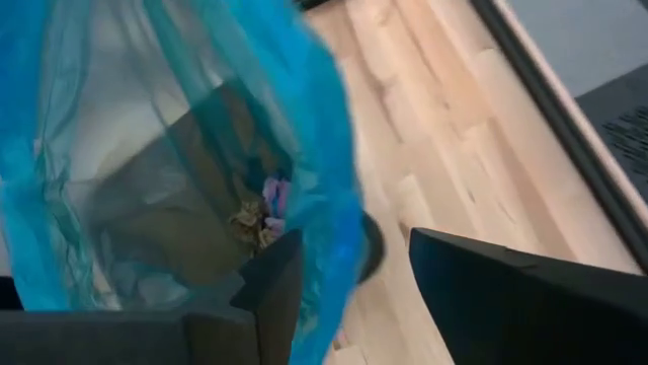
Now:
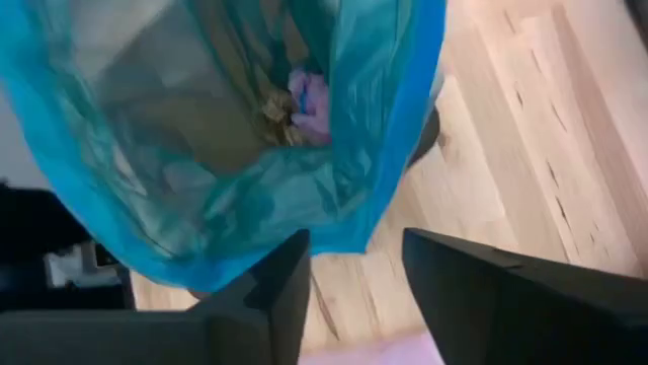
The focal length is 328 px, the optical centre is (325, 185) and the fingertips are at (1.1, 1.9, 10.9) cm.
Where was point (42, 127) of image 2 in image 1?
[29, 259]
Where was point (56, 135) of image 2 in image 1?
[41, 264]
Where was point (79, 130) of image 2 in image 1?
[63, 256]
